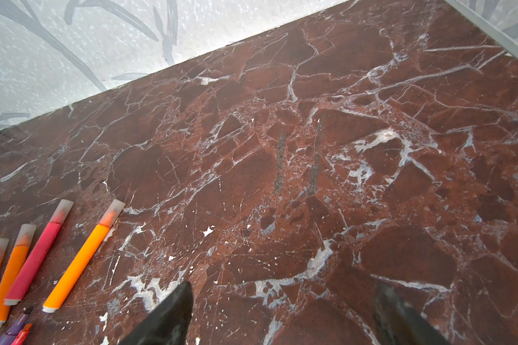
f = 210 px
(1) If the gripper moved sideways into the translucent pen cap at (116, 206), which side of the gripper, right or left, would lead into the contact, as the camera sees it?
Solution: left
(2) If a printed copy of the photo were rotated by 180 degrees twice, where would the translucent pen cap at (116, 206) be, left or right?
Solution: left
